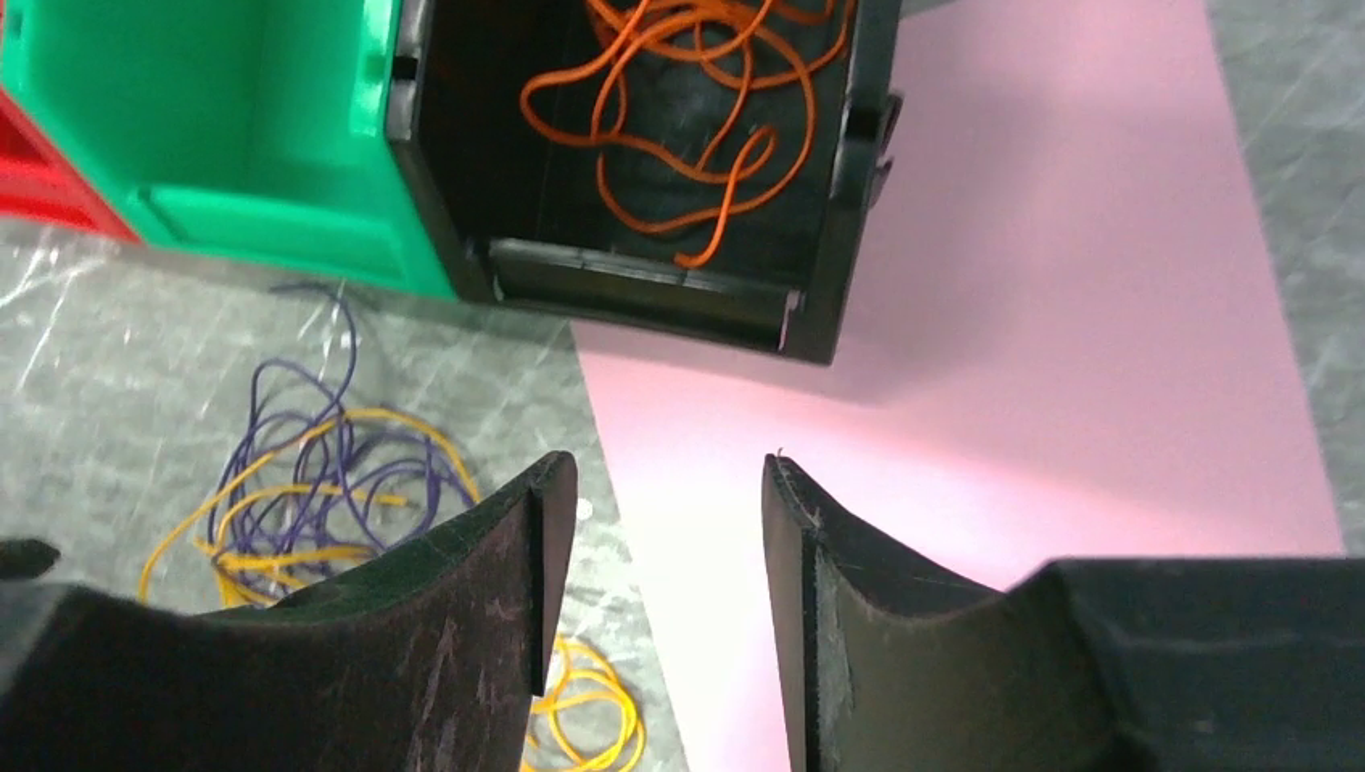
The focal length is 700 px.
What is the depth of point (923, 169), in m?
0.225
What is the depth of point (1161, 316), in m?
0.215
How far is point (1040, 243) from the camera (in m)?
0.220
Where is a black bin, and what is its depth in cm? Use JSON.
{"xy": [538, 250], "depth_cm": 20.2}
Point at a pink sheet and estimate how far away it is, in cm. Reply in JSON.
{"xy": [1055, 410], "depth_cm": 22.2}
